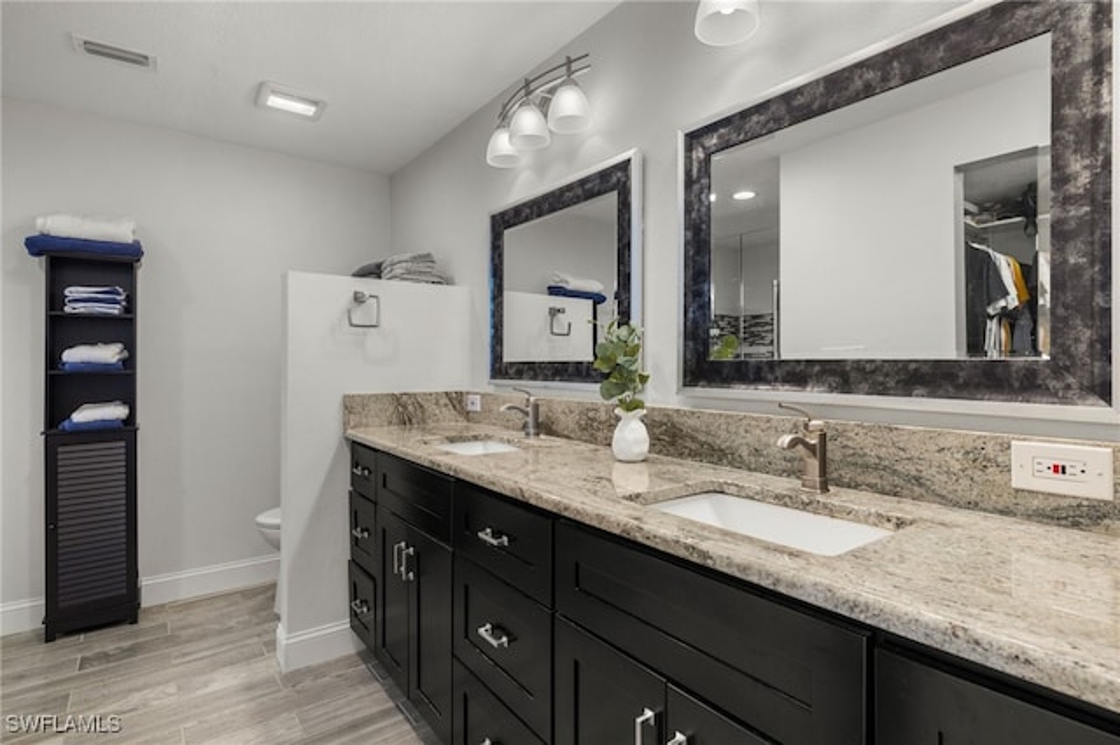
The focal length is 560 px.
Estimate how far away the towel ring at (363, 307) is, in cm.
252.9
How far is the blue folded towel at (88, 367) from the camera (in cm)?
258.1
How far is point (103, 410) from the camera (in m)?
2.59
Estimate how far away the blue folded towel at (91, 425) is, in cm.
255.3
